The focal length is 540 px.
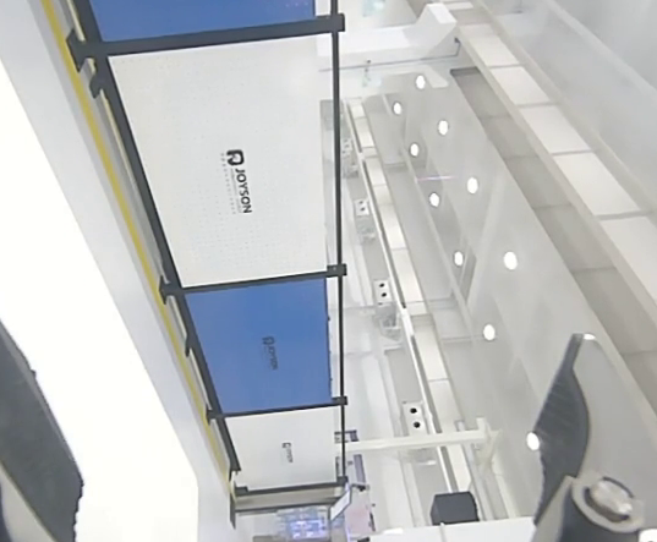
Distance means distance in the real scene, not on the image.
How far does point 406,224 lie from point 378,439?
2293mm

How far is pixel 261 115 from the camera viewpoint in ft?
5.830

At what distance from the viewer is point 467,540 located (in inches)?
134.84

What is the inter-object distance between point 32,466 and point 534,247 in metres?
5.005

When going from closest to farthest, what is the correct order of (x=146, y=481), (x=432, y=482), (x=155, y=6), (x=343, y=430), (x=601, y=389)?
(x=601, y=389), (x=146, y=481), (x=155, y=6), (x=343, y=430), (x=432, y=482)

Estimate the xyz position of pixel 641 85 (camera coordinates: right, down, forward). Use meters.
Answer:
(2.297, -1.384, 4.341)

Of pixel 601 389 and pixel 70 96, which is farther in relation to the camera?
pixel 70 96

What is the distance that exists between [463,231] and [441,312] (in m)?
0.800

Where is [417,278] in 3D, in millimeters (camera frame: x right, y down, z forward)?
(843, 82, 5483)

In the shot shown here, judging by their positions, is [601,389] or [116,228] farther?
[116,228]

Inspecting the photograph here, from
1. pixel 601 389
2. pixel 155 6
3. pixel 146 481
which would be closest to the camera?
pixel 601 389

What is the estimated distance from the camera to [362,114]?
5.600 m

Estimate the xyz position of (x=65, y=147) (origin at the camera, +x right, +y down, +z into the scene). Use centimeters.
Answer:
(-77.8, -36.0, 152.5)

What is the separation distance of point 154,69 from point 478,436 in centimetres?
373.3

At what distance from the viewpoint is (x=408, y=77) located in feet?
17.979

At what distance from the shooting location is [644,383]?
13.294 feet

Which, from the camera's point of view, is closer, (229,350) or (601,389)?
(601,389)

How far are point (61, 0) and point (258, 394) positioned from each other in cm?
177.3

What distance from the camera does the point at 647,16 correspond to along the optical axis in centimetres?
421.8

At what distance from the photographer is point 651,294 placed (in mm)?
3898

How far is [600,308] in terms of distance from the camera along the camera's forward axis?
433.7 centimetres

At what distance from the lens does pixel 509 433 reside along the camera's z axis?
4.647m

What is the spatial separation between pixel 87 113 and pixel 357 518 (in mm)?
3064
